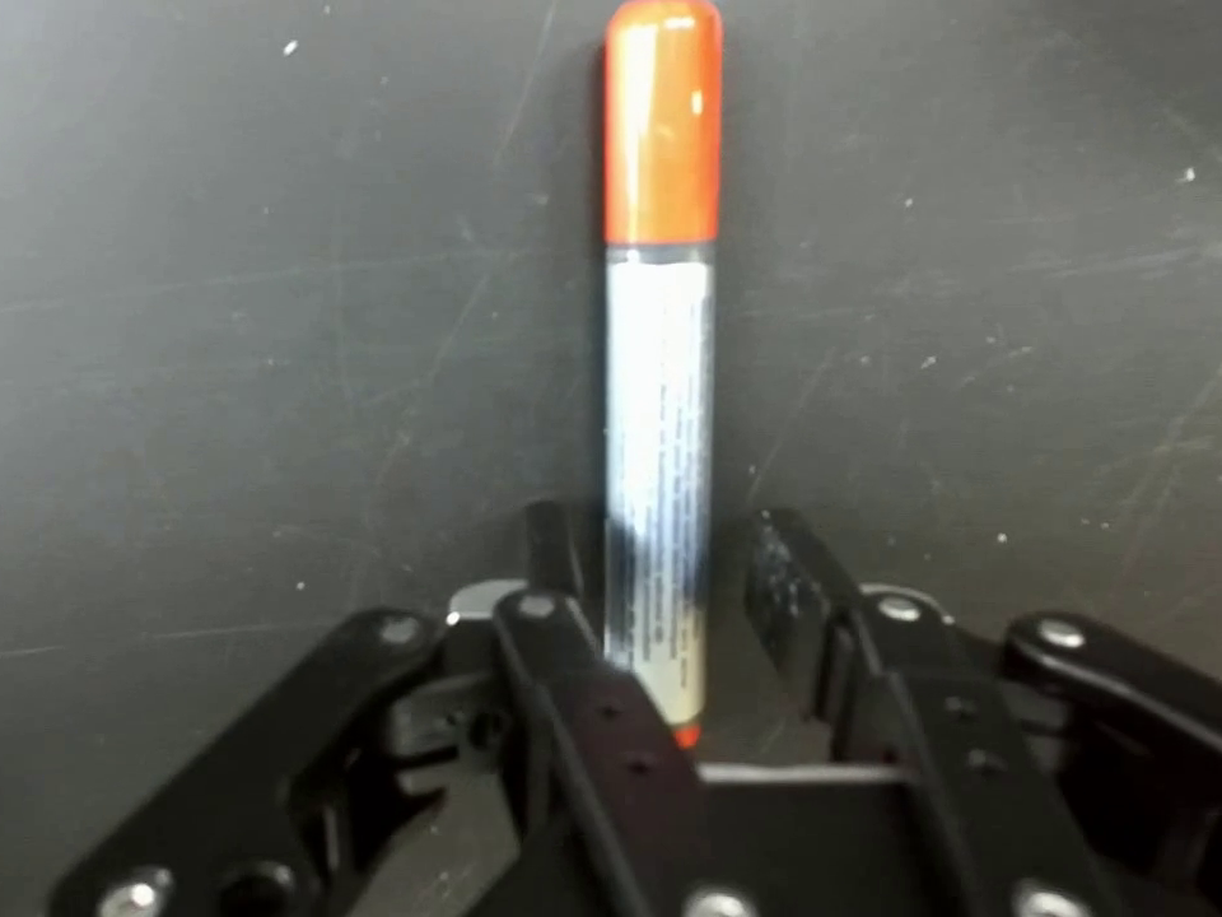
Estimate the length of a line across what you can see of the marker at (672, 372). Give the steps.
Real size ≈ 1.8 cm
Opposite edges: (604, 371), (713, 373)
Size in pixels = sqrt((713 - 604)^2 + (373 - 371)^2) = 109 px
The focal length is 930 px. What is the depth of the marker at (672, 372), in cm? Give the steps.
Distance from the camera = focal length * real size / size in pixels = 930 * 1.8 / 109 = 15.4 cm
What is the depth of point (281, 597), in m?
0.180
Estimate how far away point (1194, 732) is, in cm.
10.1
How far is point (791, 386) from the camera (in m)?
0.173
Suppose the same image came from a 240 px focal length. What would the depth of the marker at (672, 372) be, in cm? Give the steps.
Distance from the camera = focal length * real size / size in pixels = 240 * 1.8 / 109 = 4.0 cm
